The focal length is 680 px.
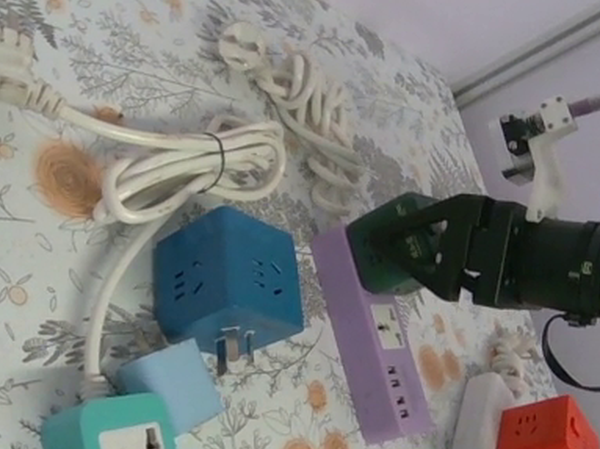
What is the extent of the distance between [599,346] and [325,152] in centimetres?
50.5

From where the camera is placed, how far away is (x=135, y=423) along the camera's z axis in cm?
28.9

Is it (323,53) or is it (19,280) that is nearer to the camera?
(19,280)

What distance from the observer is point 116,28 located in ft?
1.437

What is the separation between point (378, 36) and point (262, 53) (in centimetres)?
29.3

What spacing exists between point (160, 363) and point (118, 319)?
0.132 ft

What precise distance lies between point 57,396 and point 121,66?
0.717 ft

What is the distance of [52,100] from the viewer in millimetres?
333

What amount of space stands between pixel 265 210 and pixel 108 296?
0.591 feet

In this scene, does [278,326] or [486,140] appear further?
[486,140]

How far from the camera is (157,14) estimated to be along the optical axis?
1.572ft

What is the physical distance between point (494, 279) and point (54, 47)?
0.291 metres

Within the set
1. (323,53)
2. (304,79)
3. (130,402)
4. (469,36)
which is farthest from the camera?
(469,36)

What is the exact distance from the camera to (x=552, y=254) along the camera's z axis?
1.362 ft

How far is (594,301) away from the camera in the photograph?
1.321ft

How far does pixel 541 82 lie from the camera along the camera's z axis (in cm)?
92.4

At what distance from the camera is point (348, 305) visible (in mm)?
490

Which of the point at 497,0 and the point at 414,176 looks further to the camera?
the point at 497,0

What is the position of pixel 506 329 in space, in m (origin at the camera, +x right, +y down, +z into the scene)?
(0.227, 0.117, 0.761)

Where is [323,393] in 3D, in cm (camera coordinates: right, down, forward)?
(1.5, 11.5, 45.7)

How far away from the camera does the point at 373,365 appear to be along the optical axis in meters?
0.475

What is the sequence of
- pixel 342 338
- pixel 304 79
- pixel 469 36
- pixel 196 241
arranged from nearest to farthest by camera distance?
pixel 196 241 → pixel 342 338 → pixel 304 79 → pixel 469 36

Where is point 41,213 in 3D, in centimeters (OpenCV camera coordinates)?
(-13.0, -0.5, 33.3)
